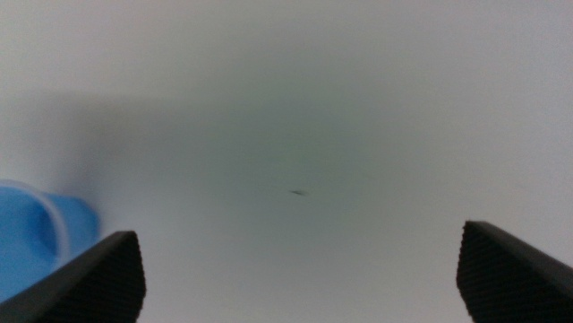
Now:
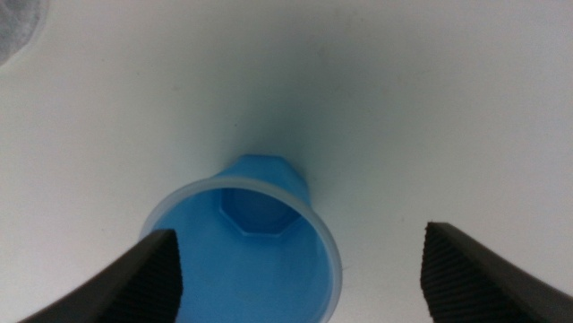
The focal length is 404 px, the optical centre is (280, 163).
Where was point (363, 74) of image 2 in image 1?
[147, 144]
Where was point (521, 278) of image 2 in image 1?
on the gripper
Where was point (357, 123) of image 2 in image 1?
[144, 176]
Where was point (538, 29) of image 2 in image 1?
[252, 115]
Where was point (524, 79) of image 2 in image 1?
[248, 145]
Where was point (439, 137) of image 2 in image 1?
[199, 184]
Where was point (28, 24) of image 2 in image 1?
out of view
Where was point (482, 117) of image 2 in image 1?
[225, 169]
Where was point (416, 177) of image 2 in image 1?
[186, 212]
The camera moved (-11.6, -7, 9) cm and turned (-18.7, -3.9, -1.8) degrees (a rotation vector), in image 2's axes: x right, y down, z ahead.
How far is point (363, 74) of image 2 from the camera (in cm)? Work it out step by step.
Match in image 1: (147, 144)
Lens distortion: small
Corrected for the turn = (147, 144) rotated by (18.7, 3.9, 1.8) degrees = (171, 2)
Disparity in x = 171 − 363 = -192 px
Pixels from centre = 171 − 280 = -109 px
Depth = (focal length × move right − pixels from centre × move ahead) ÷ disparity = (404 × (-11.6) − (-109) × 9) ÷ (-192) = (-4686.4 − (-981)) ÷ (-192) = -3705.4 ÷ (-192) = 19.3 cm
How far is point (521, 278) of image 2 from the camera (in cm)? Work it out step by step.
Match in image 1: it moves with the camera, so can't triangulate
Estimated depth ≈ 8.4 cm
